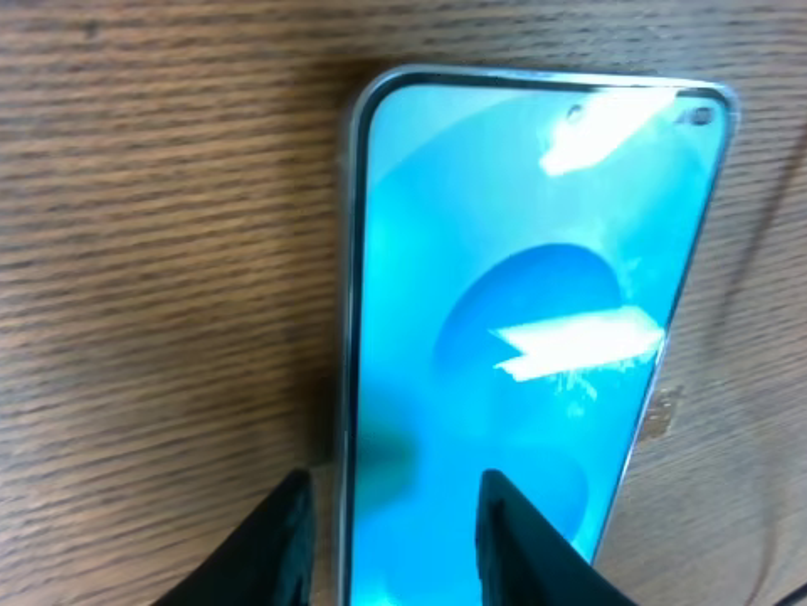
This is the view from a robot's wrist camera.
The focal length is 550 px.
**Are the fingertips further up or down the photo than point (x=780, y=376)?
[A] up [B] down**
B

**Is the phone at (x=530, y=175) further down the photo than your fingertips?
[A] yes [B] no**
B

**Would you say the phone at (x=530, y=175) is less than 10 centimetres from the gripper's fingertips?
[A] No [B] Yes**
B

